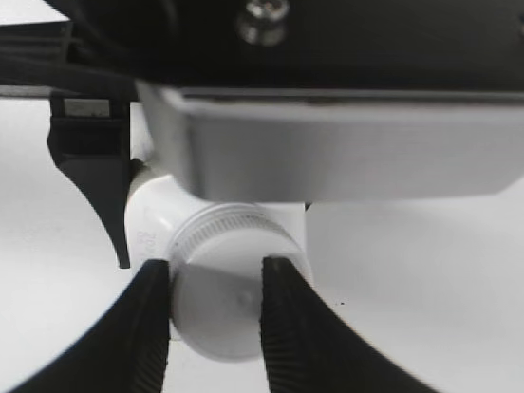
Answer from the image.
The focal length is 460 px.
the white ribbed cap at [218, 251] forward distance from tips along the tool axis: 9 mm.
